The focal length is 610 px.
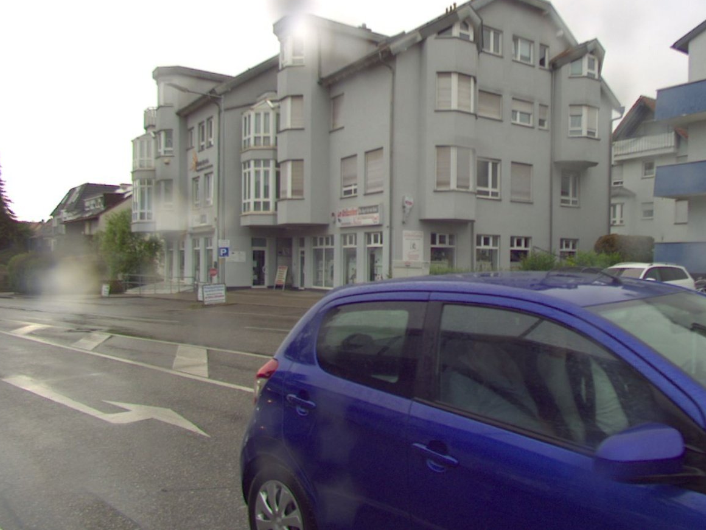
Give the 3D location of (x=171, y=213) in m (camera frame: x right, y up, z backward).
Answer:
(-10.09, 2.81, -35.35)

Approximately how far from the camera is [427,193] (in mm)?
23351

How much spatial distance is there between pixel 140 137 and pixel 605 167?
1047 inches

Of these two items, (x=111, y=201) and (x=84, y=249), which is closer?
(x=84, y=249)

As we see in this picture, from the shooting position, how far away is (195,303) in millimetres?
26859

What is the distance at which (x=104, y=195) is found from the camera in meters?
78.1

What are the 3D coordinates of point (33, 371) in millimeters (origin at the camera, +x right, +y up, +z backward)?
(-4707, -1536, -9571)

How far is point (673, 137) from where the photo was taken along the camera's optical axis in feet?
120

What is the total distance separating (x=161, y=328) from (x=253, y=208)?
536 inches

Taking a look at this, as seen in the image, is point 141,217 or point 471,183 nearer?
point 471,183

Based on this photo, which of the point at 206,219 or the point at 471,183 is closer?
the point at 471,183

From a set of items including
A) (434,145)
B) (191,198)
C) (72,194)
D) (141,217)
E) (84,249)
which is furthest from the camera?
(72,194)

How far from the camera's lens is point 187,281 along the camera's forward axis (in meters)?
35.4

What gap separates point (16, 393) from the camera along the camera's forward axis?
795cm

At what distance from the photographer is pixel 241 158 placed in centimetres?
3016

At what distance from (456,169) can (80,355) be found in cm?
1585

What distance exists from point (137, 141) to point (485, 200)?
72.7ft

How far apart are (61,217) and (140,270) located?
4225cm

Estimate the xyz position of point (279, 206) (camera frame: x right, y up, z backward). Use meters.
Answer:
(-3.27, 2.57, -28.10)

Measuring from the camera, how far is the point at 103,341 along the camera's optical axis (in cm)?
1326

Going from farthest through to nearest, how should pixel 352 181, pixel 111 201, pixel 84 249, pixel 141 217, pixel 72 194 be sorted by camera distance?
pixel 72 194 → pixel 111 201 → pixel 84 249 → pixel 141 217 → pixel 352 181

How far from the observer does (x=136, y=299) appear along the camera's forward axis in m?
31.6

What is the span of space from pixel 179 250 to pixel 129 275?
8640mm
